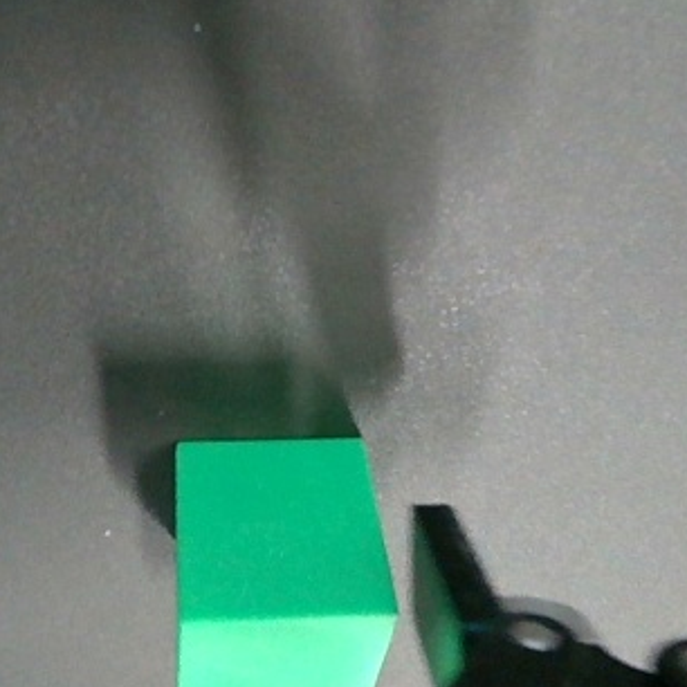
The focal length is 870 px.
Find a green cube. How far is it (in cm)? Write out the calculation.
Location: (286, 584)
Edge pixels: (177, 579), (388, 574)
Apparent size = √((388 − 177)² + (579 − 574)²) = 211 px
Real size ≈ 3.5 cm
Distance from the camera = focal length × real size / apparent size = 870 × 3.5 / 211 = 14.4 cm
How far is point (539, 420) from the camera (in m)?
0.160
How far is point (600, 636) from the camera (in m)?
0.221
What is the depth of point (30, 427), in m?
0.150
